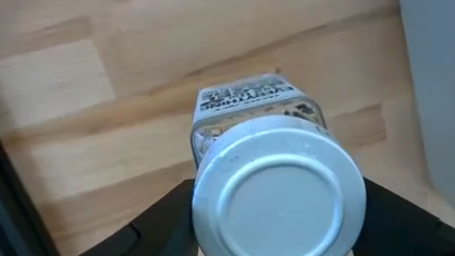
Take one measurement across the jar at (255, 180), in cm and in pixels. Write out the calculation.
Real span ≈ 4.0 cm
Edges: (195, 182), (361, 178)
Span in the image = √((361 − 195)² + (182 − 178)²) = 166 px
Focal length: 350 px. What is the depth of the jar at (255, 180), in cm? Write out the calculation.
Depth = focal length × real span ÷ span in the image = 350 × 4.0 ÷ 166 = 8.4 cm
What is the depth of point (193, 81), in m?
0.18
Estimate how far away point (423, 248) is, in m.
0.07
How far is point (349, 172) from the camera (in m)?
0.08
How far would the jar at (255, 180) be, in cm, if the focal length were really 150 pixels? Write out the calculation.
Depth = focal length × real span ÷ span in the image = 150 × 4.0 ÷ 166 = 3.6 cm
